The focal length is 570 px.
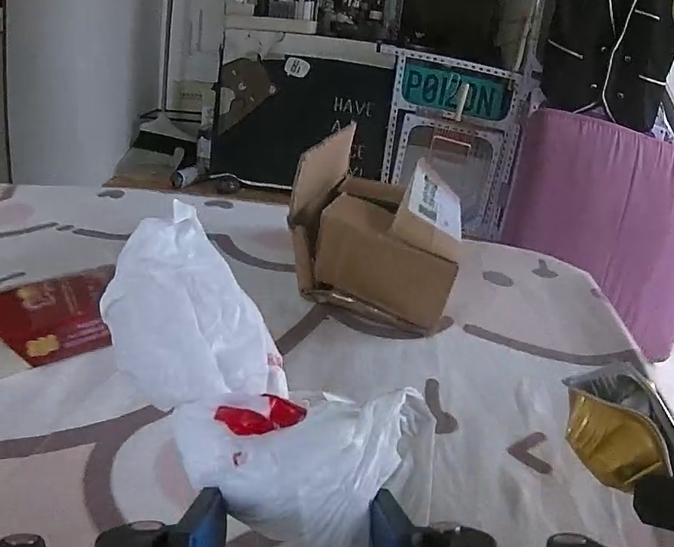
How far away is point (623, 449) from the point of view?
18.2cm

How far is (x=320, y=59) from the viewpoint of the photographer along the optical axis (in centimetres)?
182.6

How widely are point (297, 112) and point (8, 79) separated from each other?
1.116 meters

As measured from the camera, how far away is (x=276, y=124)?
1.931 metres

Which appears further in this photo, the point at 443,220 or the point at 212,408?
the point at 443,220

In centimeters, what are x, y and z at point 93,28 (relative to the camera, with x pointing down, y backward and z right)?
(-89.6, -174.9, -82.5)

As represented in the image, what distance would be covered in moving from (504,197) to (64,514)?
1.839 meters

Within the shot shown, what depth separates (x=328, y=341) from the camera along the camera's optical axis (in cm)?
30.2

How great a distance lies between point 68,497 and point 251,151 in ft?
6.185

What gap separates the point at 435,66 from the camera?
5.665 ft

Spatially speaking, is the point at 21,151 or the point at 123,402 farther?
the point at 21,151

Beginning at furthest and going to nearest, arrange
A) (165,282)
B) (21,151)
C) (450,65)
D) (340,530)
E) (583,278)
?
(21,151)
(450,65)
(583,278)
(165,282)
(340,530)

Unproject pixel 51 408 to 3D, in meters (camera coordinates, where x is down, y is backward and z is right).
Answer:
(0.056, -0.223, -0.125)

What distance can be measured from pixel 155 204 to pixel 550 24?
156.9 centimetres

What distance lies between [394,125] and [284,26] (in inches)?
19.83

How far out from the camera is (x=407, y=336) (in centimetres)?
31.7

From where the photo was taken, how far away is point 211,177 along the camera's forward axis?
2.039 meters

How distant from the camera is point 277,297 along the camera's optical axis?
337mm

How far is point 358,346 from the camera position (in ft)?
0.990

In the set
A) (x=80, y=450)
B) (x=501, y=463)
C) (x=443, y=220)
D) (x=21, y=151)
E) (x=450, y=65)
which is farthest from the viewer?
(x=21, y=151)

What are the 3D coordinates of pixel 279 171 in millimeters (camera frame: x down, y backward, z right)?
(-363, -1993, -197)

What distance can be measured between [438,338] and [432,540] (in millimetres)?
229

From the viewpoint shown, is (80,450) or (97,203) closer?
(80,450)
